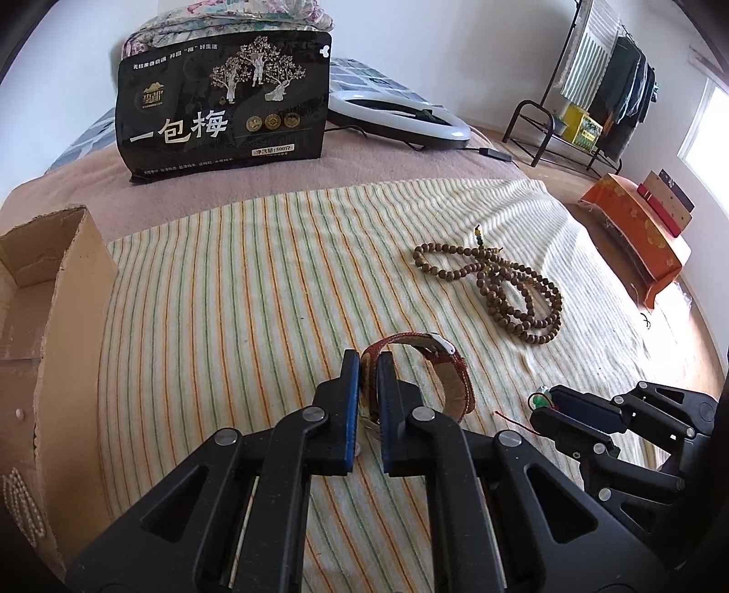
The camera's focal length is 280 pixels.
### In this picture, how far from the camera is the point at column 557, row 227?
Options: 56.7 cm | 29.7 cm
29.7 cm

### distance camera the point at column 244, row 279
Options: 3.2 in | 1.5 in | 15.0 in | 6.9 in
6.9 in

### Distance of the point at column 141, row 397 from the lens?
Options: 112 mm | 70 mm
112 mm

